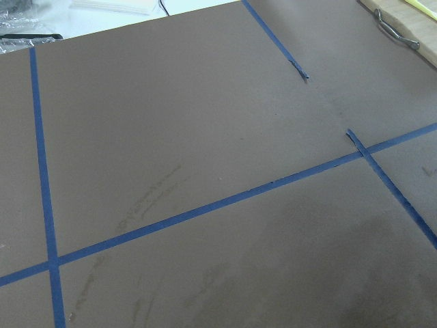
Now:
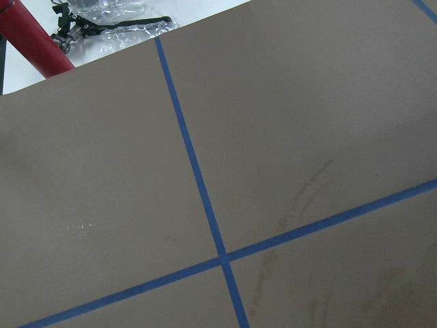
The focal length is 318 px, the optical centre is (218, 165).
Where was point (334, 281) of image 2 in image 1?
[163, 280]
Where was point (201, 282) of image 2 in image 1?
[23, 288]
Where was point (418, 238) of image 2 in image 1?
[246, 236]
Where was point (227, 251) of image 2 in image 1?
[58, 255]
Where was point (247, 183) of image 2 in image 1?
[94, 186]
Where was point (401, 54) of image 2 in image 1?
[254, 79]
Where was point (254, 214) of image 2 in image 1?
[95, 216]
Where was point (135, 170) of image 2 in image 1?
out of view
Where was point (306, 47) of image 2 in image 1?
[174, 67]
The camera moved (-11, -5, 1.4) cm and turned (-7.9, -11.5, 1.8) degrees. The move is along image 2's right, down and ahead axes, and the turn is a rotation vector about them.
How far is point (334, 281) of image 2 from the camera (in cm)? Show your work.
In image 1: (163, 280)
Lens distortion: small
Corrected for the turn = (163, 280) rotated by (7.9, 11.5, -1.8) degrees = (231, 232)
Shift in x = 231 − 334 = -103 px
Pixels from centre = 231 − 218 = 13 px
Depth = (focal length × move right − pixels from centre × move ahead) ÷ shift = (318 × (-11) − 13 × 1.4) ÷ (-103) = (-3498 − 18.2) ÷ (-103) = -3516.2 ÷ (-103) = 34.1 cm
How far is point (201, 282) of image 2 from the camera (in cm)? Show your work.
In image 1: (23, 288)
Lens distortion: small
Corrected for the turn = (23, 288) rotated by (7.9, 11.5, -1.8) degrees = (111, 236)
Shift in x = 111 − 201 = -90 px
Pixels from centre = 111 − 218 = -107 px
Depth = (focal length × move right − pixels from centre × move ahead) ÷ shift = (318 × (-11) − (-107) × 1.4) ÷ (-90) = (-3498 − (-149.8)) ÷ (-90) = -3348.2 ÷ (-90) = 37.2 cm
